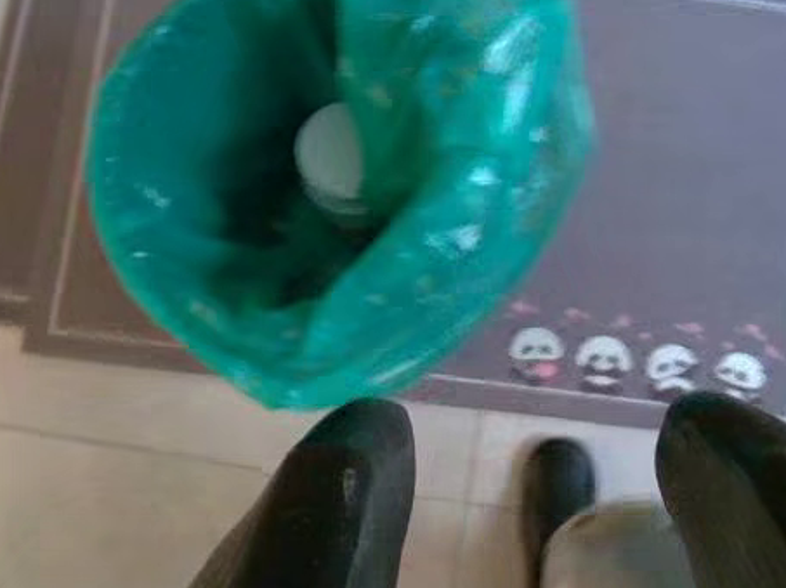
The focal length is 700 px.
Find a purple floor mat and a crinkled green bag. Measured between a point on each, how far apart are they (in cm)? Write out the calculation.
Purple floor mat: pixel (693, 221), depth ~ 66.0 cm
Crinkled green bag: pixel (337, 169), depth ~ 52.1 cm
Difference in the image plane ~ 30.5 cm
Depth difference = 66.0 - 52.1 = 13.9 cm
Total distance = sqrt(difference in the image plane**2 + depth difference**2) = sqrt(30.5**2 + 13.9**2) = 33.5 cm
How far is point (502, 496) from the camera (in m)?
0.644
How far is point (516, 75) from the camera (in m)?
0.361
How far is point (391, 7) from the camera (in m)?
0.378
